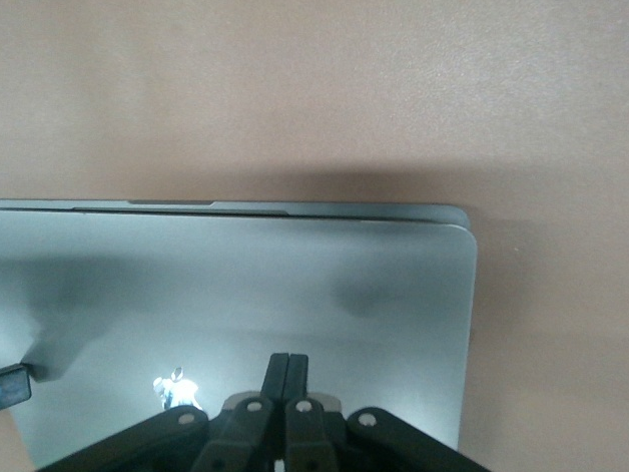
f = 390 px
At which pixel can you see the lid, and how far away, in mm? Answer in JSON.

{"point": [244, 287], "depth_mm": 201}

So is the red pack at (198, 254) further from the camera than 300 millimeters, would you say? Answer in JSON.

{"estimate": null}

